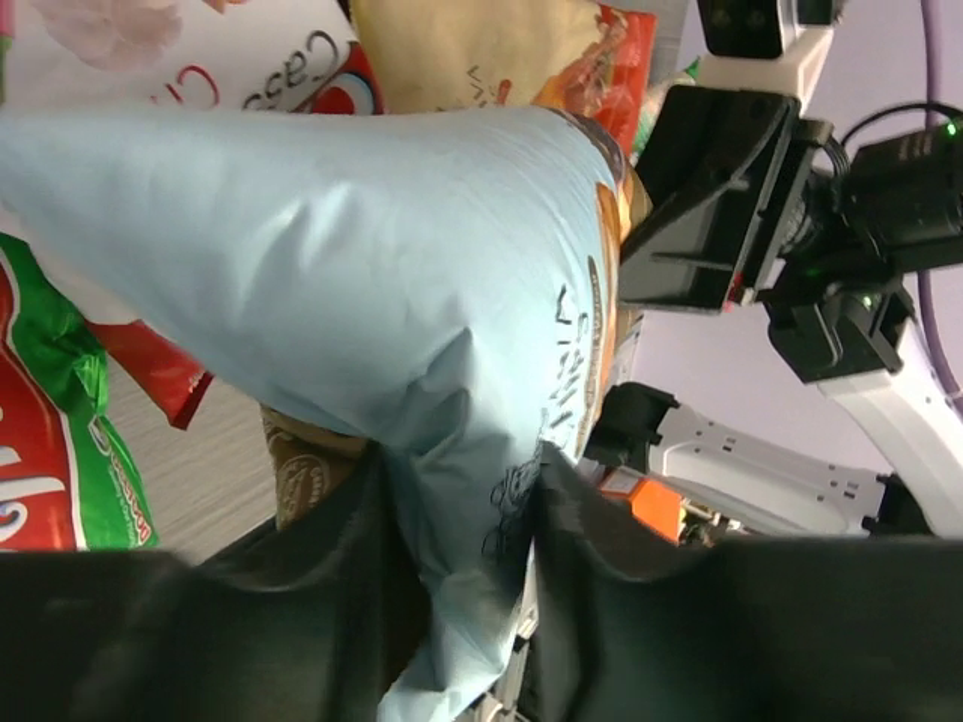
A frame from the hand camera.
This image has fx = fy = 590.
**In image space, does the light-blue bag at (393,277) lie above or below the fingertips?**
In the photo, the light-blue bag at (393,277) is above the fingertips.

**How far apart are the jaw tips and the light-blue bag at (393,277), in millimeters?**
It measures 57 millimeters.

